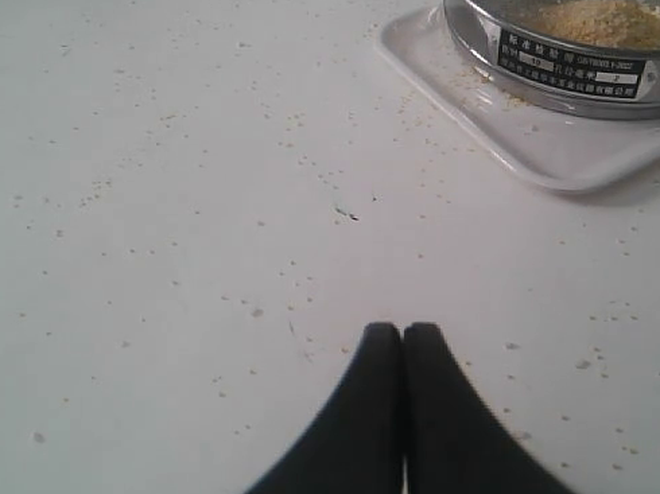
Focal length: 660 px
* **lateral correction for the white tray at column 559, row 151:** Right.
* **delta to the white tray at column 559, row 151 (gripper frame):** Right 8.6cm, down 2.8cm, forward 23.0cm.
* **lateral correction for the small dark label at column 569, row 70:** Right.
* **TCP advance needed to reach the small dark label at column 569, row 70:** 23.8cm.
